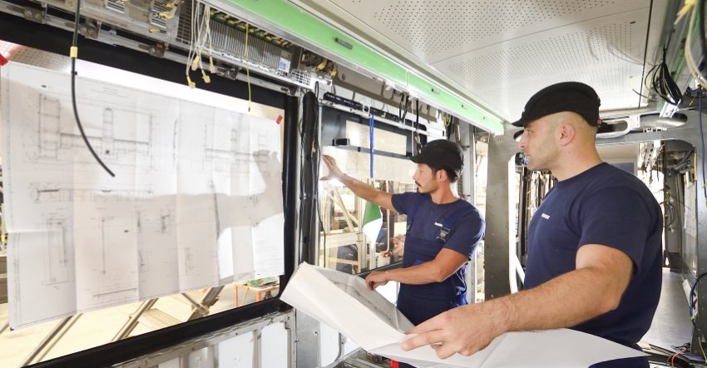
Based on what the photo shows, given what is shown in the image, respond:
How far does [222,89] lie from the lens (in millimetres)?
1766

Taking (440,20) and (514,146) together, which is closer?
(440,20)

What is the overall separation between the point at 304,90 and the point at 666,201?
8.61 meters

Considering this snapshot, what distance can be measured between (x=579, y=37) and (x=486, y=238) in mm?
2413

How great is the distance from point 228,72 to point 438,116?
2.45 metres

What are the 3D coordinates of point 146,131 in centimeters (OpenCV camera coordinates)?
(-86, -21, 141)

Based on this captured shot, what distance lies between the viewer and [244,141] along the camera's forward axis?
71.1 inches

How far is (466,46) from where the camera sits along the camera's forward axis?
180 cm

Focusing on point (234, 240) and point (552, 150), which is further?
point (234, 240)

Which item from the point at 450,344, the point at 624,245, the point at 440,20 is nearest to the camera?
the point at 450,344

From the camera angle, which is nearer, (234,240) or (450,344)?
(450,344)

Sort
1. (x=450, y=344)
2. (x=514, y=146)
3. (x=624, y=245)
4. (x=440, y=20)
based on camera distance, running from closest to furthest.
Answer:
(x=450, y=344) → (x=624, y=245) → (x=440, y=20) → (x=514, y=146)

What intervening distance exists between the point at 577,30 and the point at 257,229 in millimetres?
1703

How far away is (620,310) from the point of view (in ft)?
4.20

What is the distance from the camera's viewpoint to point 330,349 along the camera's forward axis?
8.11 ft

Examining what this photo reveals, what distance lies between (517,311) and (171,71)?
1.62 metres

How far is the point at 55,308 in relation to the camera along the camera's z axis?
1139 millimetres

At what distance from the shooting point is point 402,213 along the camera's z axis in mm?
2427

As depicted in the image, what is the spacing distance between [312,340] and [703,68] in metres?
2.50

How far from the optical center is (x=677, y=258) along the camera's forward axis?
8.43 meters

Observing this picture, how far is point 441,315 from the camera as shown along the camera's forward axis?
790 millimetres

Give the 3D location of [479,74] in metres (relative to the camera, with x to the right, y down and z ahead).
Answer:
(0.72, -0.63, 2.23)

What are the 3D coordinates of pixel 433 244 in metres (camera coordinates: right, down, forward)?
(0.46, 0.37, 2.16)
